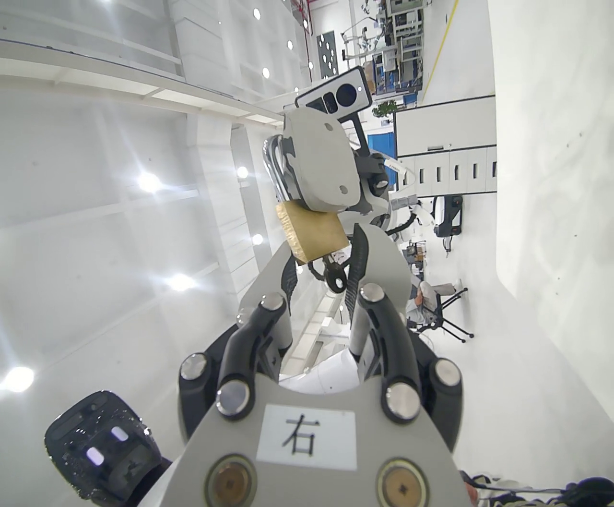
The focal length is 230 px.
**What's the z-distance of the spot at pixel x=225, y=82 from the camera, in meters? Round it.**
3.57 m

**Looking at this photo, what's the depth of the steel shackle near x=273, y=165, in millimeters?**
116 mm

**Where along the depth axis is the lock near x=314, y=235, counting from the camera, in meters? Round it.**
0.11 m

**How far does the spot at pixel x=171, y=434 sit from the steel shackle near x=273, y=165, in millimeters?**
4596 mm

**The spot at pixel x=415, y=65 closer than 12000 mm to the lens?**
yes

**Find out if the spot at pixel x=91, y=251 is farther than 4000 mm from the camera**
no

